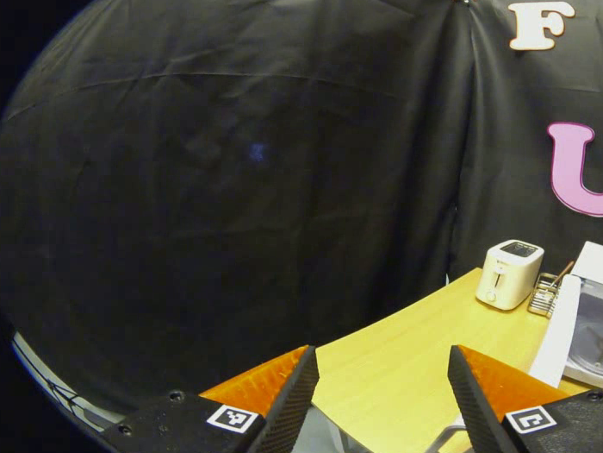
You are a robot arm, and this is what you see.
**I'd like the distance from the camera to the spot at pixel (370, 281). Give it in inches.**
about 28.6 inches

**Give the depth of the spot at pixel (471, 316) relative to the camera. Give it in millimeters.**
about 523 millimeters

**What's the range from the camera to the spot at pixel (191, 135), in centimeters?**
about 50.5 centimeters

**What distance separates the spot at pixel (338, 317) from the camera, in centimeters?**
about 71.3 centimeters

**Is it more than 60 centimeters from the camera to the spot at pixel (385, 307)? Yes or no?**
yes

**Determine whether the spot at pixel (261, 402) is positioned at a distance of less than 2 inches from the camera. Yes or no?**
no

